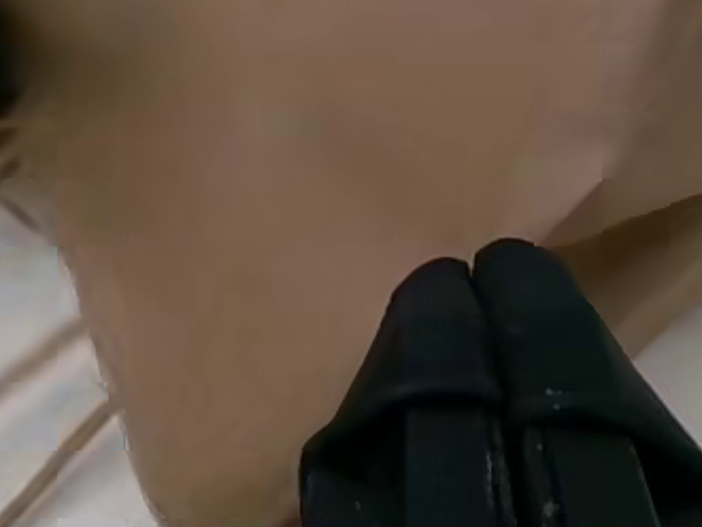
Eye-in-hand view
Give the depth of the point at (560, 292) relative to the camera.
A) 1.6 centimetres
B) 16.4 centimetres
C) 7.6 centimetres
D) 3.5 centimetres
C) 7.6 centimetres
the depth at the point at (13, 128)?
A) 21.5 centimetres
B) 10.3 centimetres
A) 21.5 centimetres
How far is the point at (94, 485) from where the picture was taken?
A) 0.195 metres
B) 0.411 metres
A) 0.195 metres
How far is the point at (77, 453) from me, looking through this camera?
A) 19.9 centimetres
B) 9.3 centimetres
A) 19.9 centimetres
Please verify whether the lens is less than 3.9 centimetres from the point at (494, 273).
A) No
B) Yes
A) No
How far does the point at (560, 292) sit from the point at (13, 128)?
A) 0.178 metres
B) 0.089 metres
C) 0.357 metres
A) 0.178 metres
